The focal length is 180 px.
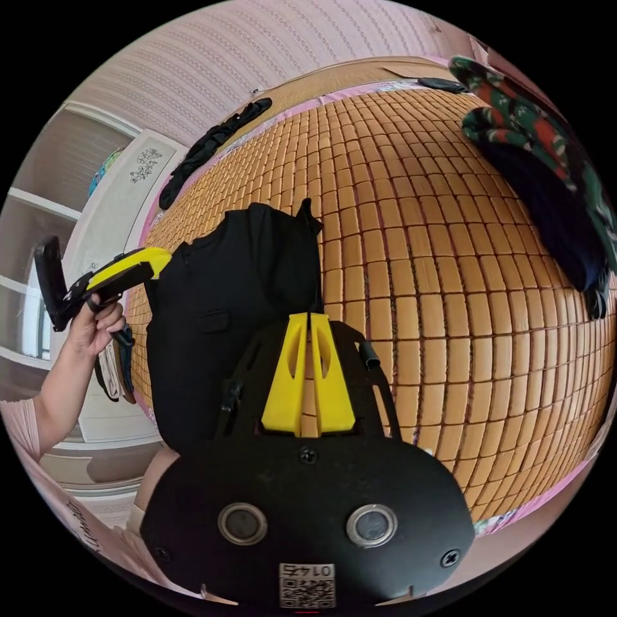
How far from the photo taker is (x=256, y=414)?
6.0 centimetres

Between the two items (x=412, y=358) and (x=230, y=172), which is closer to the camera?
(x=412, y=358)

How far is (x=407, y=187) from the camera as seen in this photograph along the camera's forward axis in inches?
6.97

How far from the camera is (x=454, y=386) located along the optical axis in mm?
130

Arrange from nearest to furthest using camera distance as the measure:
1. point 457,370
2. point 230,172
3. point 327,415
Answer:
point 327,415, point 457,370, point 230,172

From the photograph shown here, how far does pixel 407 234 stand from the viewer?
173 millimetres

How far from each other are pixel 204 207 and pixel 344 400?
0.60 meters

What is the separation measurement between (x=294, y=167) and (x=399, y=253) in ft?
0.88

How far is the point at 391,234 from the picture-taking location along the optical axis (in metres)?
0.18

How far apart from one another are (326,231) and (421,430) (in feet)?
0.84

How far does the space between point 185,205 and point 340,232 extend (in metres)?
0.67

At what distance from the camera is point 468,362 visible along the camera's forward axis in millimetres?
128

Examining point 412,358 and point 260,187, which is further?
point 260,187

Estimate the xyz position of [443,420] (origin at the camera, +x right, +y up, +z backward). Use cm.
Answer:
(12.9, -10.1, -12.8)

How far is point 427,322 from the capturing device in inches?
5.96

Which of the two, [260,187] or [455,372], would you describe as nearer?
[455,372]

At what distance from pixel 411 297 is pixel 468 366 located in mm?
89

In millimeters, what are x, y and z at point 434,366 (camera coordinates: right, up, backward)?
(118, -48, -142)

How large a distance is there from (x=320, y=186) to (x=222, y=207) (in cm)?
26.6

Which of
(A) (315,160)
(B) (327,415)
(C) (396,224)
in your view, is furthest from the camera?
(A) (315,160)

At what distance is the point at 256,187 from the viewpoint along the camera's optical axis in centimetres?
30.9

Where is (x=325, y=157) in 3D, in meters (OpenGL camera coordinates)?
(0.027, 0.276, -0.244)

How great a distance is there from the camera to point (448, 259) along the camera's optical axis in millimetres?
150
